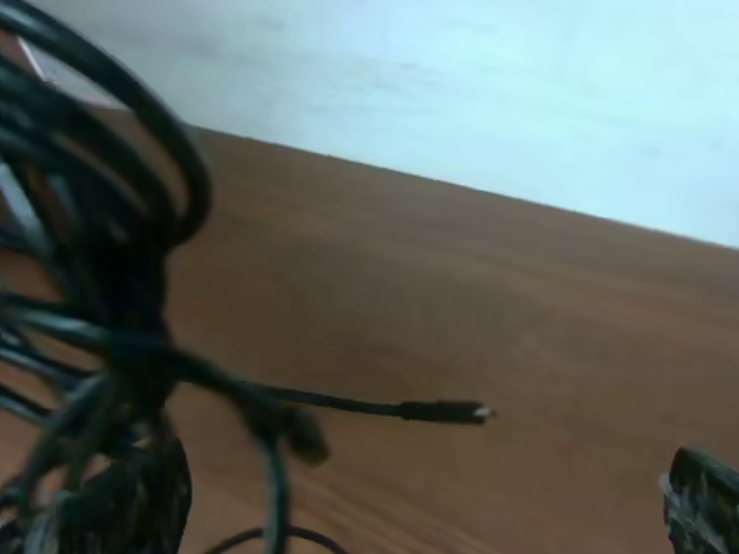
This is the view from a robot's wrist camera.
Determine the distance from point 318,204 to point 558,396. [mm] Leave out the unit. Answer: 379
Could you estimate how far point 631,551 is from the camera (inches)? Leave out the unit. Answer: 14.4
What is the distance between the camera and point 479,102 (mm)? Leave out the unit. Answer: 594
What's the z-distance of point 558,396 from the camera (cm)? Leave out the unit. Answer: 45.9
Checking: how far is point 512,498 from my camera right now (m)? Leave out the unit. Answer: 0.406
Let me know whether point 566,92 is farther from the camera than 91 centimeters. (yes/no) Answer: no
